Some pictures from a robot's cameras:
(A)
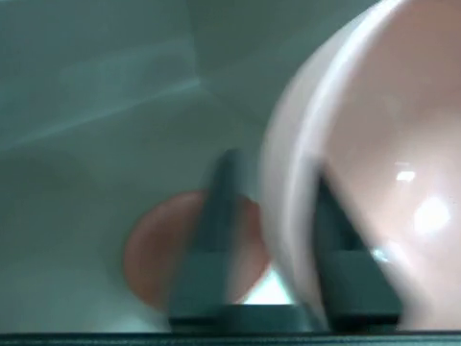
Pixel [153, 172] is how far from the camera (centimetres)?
About 48.9 cm.
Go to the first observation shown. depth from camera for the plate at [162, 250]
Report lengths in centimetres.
About 36.6 cm.
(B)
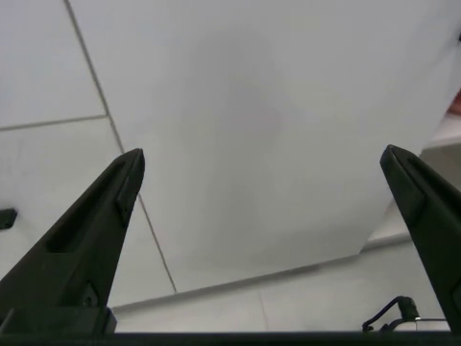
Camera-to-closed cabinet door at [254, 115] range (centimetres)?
About 31.0 cm.
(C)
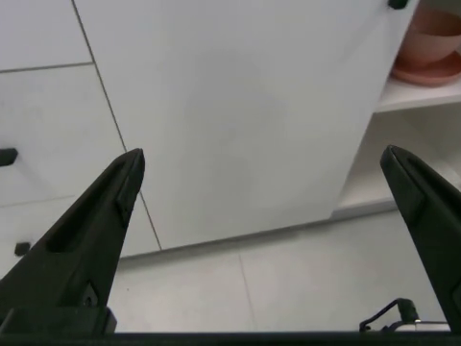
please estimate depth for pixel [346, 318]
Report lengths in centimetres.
About 66.3 cm.
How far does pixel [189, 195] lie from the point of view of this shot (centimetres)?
About 54.9 cm.
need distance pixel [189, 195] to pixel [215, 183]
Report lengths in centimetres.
About 5.1 cm.
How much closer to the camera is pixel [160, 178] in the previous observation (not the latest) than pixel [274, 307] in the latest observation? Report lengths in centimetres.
32.7 cm.
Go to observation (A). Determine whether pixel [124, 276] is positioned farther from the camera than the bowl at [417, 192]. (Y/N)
Y.
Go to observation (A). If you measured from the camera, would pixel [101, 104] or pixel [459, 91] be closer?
Pixel [459, 91].
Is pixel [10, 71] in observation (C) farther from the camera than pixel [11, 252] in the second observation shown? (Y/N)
N.
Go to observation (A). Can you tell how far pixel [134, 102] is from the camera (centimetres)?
About 61.9 cm.
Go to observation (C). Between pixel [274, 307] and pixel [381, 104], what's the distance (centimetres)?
About 46.4 cm.
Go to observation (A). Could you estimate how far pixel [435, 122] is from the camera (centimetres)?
About 15.0 cm.
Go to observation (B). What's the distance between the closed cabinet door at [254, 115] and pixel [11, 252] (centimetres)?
About 34.6 cm.
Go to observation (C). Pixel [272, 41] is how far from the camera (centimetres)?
About 36.9 cm.
